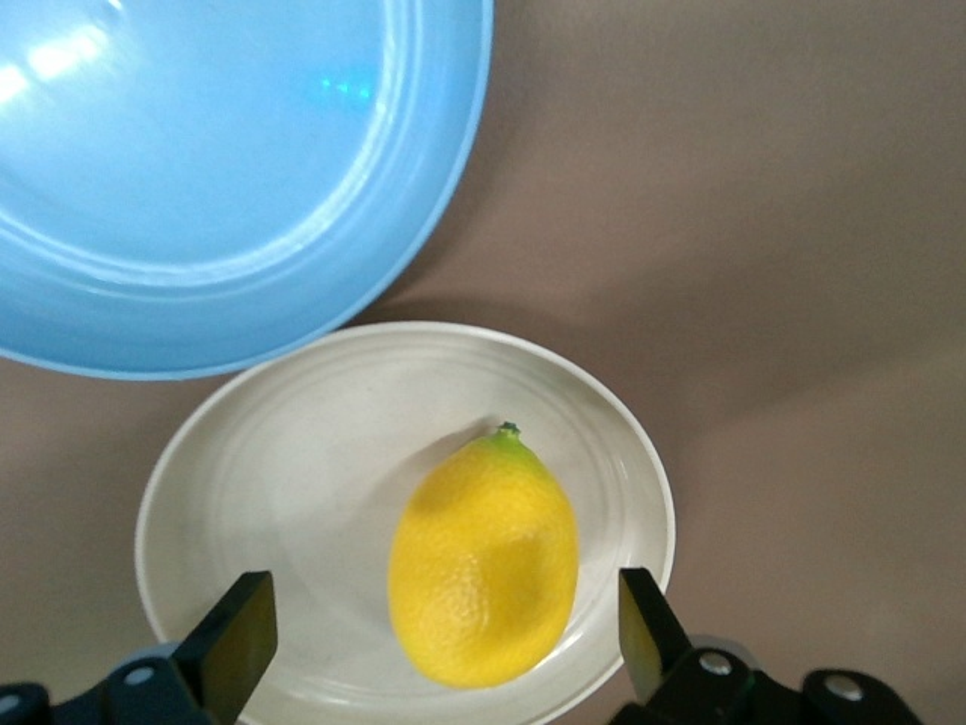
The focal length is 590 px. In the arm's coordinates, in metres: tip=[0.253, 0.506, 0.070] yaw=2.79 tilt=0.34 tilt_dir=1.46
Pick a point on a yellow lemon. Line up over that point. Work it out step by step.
Yellow lemon: pixel (486, 562)
Where the gripper would land: (443, 488)
Gap right in the picture ~ 0.012 m
Gap up in the picture ~ -0.013 m
Picture right, in the arm's axes = (cos(yaw), sin(yaw)) = (cos(2.79), sin(2.79)) = (-0.939, 0.344)
Picture up, in the arm's axes = (-sin(yaw), cos(yaw)) = (-0.344, -0.939)
Move = gap right * picture right + gap up * picture up = 0.012 * (-0.939, 0.344) + (-0.013) * (-0.344, -0.939) = (-0.007, 0.016) m
Goal = tip + move = (0.253, 0.506) + (-0.007, 0.016) = (0.246, 0.522) m
Distance to move = sqrt((-0.007)**2 + 0.016**2) = 0.017 m
Lined up before moving (within 0.02 m)? 0.017 < 0.02, so yes
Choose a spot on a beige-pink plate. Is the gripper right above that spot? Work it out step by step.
Beige-pink plate: pixel (196, 468)
Where the gripper would land: (443, 488)
Gap right in the picture ~ -0.086 m
Gap up in the picture ~ 0.003 m
Picture right, in the arm's axes = (cos(yaw), sin(yaw)) = (cos(2.79), sin(2.79)) = (-0.939, 0.344)
Picture up, in the arm's axes = (-sin(yaw), cos(yaw)) = (-0.344, -0.939)
Move = gap right * picture right + gap up * picture up = -0.086 * (-0.939, 0.344) + 0.003 * (-0.344, -0.939) = (0.080, -0.032) m
Goal = tip + move = (0.253, 0.506) + (0.080, -0.032) = (0.333, 0.474) m
Distance to move = sqrt(0.080**2 + (-0.032)**2) = 0.086 m
Lined up (within 0.02 m)? 0.086 >= 0.02, so no
